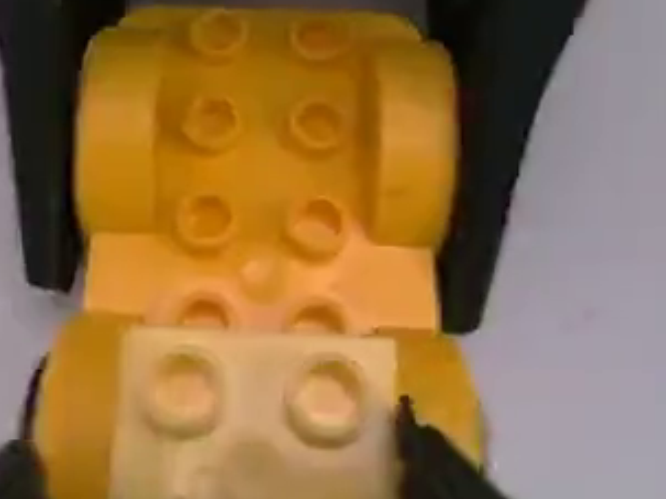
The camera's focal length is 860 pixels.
The range from the camera to the surface at [3, 491] is 7.6 centimetres.
The distance between the lens and the yellow chassis seen at [258, 168] is 12.6 centimetres.
The distance from the camera to the surface at [126, 311] is 12.0 centimetres.
